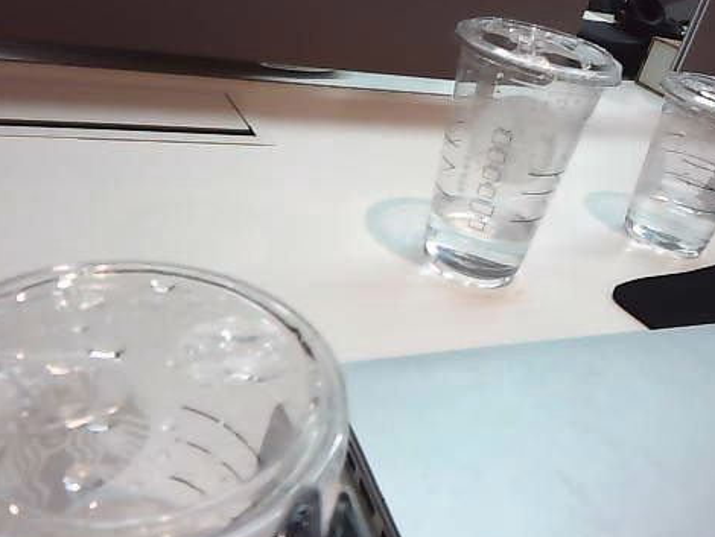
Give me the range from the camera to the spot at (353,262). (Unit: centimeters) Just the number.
42.9
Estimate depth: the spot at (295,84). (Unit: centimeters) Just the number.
71.9
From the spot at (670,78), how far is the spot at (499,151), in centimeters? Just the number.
21.1
